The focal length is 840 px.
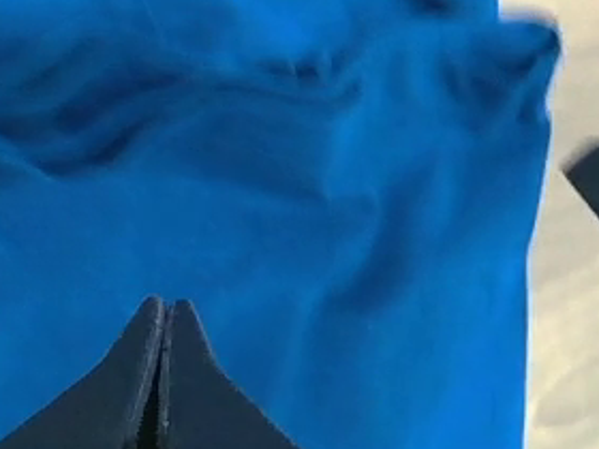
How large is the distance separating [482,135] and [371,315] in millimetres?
80

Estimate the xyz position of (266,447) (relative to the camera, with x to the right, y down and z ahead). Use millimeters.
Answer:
(-3, 22, 82)

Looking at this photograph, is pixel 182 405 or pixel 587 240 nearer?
pixel 182 405

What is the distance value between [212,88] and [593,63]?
0.671ft

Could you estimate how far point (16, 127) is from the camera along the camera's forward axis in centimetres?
20.4

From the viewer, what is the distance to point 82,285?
0.222 meters

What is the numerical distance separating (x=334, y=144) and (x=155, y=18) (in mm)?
66

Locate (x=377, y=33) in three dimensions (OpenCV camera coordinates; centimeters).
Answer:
(2.4, -6.2, 27.3)

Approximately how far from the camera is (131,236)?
229 mm

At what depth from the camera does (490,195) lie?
309 millimetres

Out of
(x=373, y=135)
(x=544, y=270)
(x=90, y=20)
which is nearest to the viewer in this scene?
(x=90, y=20)

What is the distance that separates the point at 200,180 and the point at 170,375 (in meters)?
0.139

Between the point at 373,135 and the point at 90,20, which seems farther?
the point at 373,135

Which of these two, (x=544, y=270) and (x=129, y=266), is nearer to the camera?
(x=129, y=266)

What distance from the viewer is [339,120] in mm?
254

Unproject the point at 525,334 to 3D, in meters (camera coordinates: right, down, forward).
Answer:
(0.087, 0.043, 0.338)

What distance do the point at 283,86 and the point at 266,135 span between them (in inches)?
0.58

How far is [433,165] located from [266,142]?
0.246ft

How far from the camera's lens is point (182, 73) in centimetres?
22.6

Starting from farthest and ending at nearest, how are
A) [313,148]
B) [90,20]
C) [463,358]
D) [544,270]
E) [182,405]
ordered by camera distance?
[544,270] > [463,358] > [313,148] > [90,20] > [182,405]

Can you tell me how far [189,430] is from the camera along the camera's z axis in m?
0.086

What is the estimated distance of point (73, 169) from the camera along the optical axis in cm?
21.4

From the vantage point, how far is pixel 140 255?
9.09 inches
